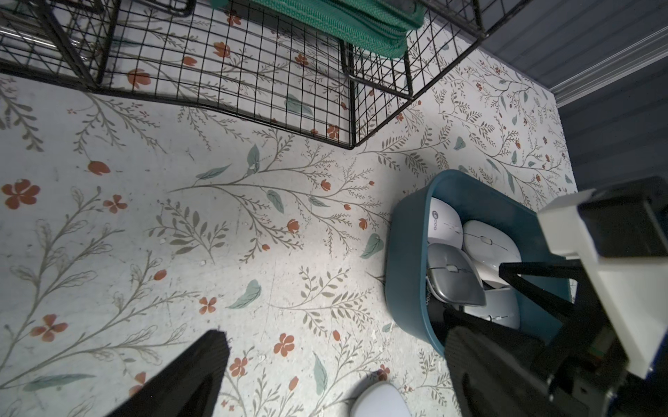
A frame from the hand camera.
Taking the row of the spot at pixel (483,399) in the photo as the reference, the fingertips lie above it.
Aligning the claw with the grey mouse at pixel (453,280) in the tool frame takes 4.6in right and 2.8in down.
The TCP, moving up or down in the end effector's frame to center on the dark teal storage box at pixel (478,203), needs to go 1.5in down.
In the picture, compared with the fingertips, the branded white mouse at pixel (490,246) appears higher.
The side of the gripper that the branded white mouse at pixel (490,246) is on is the right.
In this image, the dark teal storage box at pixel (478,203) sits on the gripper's right.
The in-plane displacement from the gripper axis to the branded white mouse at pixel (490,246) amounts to 7.8in right and 3.3in down.
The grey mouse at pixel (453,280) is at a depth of 8.8in.
